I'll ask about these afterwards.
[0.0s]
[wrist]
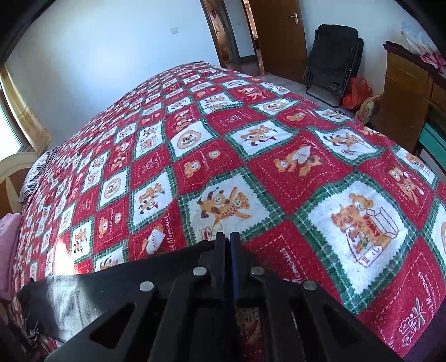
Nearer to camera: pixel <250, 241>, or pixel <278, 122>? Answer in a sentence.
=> That's pixel <250, 241>.
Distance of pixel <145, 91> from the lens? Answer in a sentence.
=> Its depth is about 79.3 cm.
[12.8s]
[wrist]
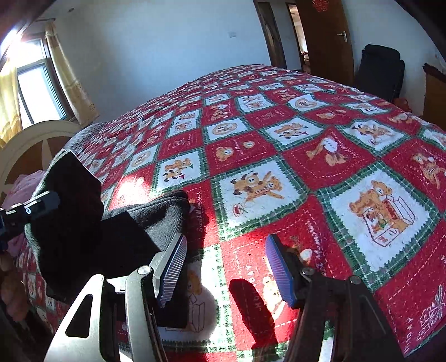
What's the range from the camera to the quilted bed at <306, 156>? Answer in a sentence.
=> The camera is 18.5 cm from the quilted bed at <306, 156>.
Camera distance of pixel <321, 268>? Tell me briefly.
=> About 9.3 cm from the camera.
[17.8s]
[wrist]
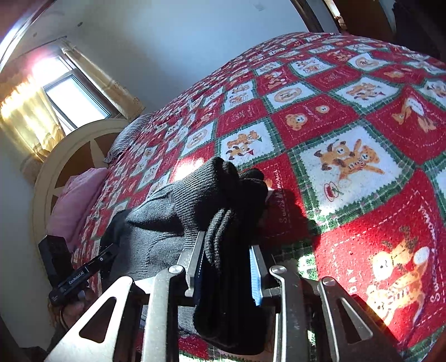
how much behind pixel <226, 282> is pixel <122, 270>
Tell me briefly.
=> 10.0 cm more distance.
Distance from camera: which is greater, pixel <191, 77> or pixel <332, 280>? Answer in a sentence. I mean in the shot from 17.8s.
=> I think pixel <191, 77>.
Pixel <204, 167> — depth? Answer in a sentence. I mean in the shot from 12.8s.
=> Pixel <204, 167> sits about 24.9 cm away.
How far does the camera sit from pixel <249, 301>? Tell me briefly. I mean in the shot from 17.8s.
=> Estimated at 8.9 cm.
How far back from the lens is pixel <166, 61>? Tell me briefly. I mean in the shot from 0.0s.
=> About 163.2 cm from the camera.
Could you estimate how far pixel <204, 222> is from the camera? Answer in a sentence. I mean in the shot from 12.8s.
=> It's 17.6 cm away.
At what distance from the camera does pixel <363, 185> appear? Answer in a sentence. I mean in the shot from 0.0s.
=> It's roughly 11.8 cm from the lens.
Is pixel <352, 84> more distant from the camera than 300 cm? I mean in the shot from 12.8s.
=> No
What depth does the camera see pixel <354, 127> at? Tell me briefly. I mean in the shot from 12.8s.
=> Depth: 18.2 cm.
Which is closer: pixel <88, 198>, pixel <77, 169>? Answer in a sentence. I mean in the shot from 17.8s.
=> Pixel <88, 198> is the nearer one.
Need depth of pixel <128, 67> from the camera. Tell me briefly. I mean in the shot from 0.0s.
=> Depth: 147.9 cm.
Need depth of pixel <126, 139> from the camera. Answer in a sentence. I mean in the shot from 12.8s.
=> I'd say 54.0 cm.
